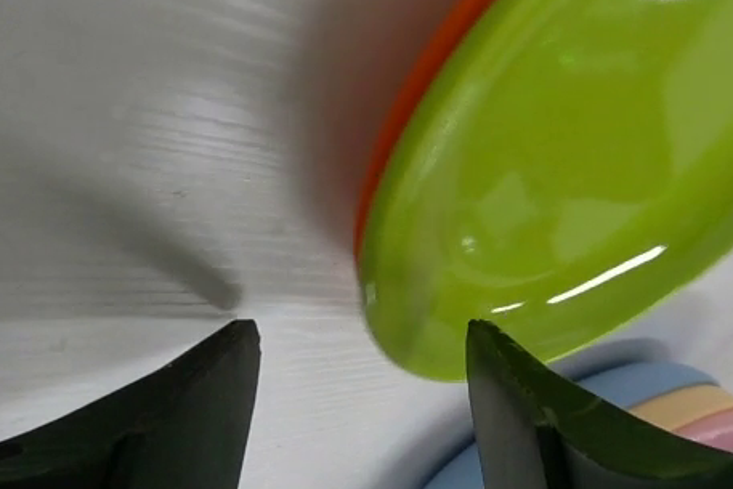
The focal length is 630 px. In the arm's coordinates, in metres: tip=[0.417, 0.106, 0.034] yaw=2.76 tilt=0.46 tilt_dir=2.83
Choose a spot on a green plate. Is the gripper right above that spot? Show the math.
Green plate: pixel (676, 61)
Spot straight below the gripper: (331, 285)
Gap right in the image ≈ 0.088 m
Gap up in the image ≈ 0.044 m
Image right, in the arm's axes = (cos(yaw), sin(yaw)) = (cos(2.76), sin(2.76)) = (-0.928, 0.372)
Image up, in the arm's axes = (-sin(yaw), cos(yaw)) = (-0.372, -0.928)
Move = gap right * image right + gap up * image up = 0.088 * (-0.928, 0.372) + 0.044 * (-0.372, -0.928) = (-0.098, -0.008) m
Goal = tip + move = (0.417, 0.106) + (-0.098, -0.008) = (0.319, 0.098) m
Length of the move = sqrt((-0.098)^2 + (-0.008)^2) = 0.098 m
Lined up (within 0.02 m)? 0.098 >= 0.02, so no
